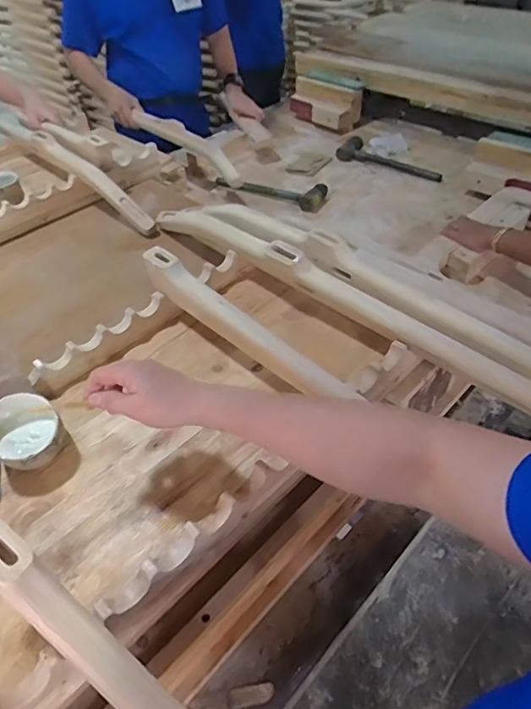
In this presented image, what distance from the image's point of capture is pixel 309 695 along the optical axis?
3.861 feet

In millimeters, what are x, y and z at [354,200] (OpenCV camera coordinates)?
(234, -405, 1290)

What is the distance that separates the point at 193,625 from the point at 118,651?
184mm

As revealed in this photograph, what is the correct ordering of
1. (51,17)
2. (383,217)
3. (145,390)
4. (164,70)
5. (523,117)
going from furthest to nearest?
1. (51,17)
2. (164,70)
3. (523,117)
4. (383,217)
5. (145,390)

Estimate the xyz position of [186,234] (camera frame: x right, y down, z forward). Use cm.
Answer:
(-15.4, -23.3, 95.5)

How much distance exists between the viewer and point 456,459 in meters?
0.367

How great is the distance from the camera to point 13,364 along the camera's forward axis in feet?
2.055

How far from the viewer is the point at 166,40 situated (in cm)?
143.5

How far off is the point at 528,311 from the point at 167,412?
85.3cm

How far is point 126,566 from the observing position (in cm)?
50.6

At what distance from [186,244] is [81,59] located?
910 mm

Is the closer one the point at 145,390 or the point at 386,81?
the point at 145,390

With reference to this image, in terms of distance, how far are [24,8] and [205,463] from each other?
257.5cm

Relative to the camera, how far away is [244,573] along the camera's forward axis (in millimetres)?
583

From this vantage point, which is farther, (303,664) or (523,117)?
(523,117)

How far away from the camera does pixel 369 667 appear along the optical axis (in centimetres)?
122.3

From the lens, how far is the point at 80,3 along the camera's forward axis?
1.408 metres

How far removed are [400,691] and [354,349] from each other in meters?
0.970

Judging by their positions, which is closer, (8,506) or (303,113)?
(8,506)

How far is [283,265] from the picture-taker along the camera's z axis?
0.718 metres

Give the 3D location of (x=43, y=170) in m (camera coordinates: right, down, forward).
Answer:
(-0.514, -0.426, 1.136)

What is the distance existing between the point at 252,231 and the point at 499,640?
1165 millimetres

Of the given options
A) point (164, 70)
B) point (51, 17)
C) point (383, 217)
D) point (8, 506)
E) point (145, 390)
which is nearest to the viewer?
point (145, 390)
